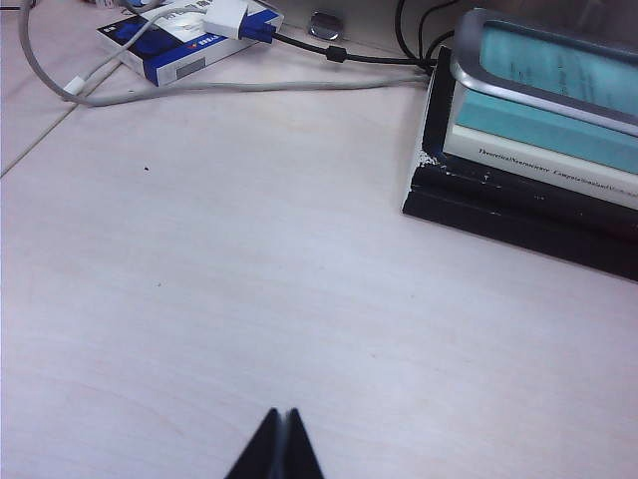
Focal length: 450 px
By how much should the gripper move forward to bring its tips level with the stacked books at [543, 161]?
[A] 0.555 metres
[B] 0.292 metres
B
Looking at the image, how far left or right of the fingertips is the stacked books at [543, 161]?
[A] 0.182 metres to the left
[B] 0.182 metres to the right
B
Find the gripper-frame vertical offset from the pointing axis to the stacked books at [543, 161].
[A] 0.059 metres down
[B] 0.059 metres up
A
